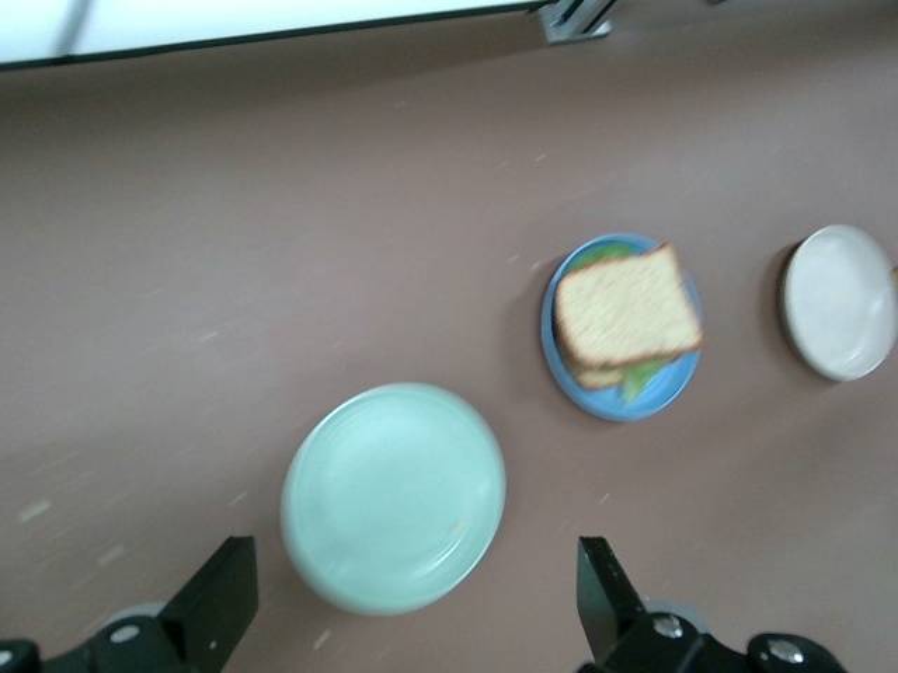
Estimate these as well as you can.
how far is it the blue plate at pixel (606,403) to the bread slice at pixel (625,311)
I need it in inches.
4.1 in.
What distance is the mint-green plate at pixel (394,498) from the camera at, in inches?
20.1 in.
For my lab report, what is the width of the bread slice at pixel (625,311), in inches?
5.5 in.
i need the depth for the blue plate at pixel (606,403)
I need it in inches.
23.3 in.
